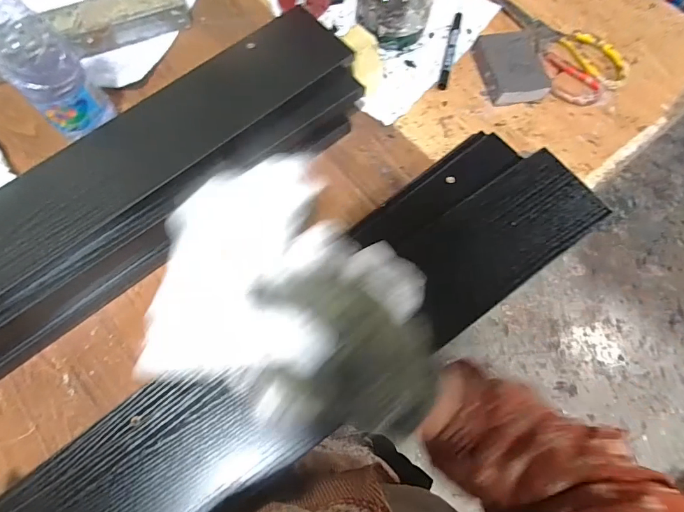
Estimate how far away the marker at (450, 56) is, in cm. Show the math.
Edge pixels: (459, 12), (441, 90)
True span across the line of sight ≈ 11.0 cm
Span in the image = √((459 - 441)² + (90 - 12)²) = 80 px
Focal length ≈ 390 px
Depth = focal length × true span / span in the image = 390 × 11.0 / 80 = 53.6 cm
